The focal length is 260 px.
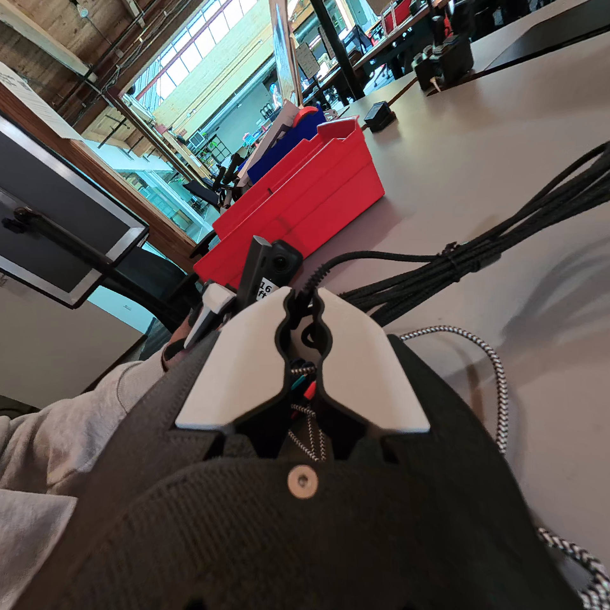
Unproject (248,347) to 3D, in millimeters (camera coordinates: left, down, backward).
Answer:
(19, 15, -88)

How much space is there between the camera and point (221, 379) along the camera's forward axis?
76 millimetres

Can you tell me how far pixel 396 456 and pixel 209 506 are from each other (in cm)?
4.1

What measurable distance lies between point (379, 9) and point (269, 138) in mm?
2240

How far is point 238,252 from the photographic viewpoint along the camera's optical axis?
351 millimetres

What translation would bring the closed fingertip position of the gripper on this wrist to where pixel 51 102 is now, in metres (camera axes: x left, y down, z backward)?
(4.413, -3.522, -4.307)

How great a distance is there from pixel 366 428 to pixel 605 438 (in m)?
0.117

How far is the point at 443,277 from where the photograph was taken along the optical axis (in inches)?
5.56

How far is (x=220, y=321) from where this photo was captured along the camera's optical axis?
0.665ft

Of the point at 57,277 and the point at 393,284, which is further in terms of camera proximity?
the point at 57,277

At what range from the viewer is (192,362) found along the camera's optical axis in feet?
0.270

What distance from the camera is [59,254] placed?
0.542 meters

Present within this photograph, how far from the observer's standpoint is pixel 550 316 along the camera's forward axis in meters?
0.144

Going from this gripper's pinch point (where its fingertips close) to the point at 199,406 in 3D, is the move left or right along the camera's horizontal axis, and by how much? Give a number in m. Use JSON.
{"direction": "left", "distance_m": 0.028}

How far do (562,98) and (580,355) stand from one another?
0.291 metres

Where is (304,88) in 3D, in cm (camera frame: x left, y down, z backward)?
(0.2, -324.4, -382.8)

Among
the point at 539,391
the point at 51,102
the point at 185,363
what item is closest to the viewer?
the point at 185,363

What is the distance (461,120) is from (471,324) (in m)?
0.352

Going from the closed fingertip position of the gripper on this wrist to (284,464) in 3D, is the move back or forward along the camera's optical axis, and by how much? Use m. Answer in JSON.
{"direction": "back", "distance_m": 0.092}

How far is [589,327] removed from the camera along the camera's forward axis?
0.131 meters

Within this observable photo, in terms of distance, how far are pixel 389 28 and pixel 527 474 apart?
10.210 feet

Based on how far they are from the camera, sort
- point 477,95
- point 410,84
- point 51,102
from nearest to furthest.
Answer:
point 477,95 < point 410,84 < point 51,102

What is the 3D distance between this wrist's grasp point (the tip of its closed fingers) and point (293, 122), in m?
0.794

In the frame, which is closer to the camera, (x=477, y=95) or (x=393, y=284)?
(x=393, y=284)

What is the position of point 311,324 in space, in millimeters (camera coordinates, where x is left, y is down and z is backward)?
(-4, 12, -154)

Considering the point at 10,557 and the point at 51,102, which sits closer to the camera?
the point at 10,557

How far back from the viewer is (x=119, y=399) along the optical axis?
0.903 ft
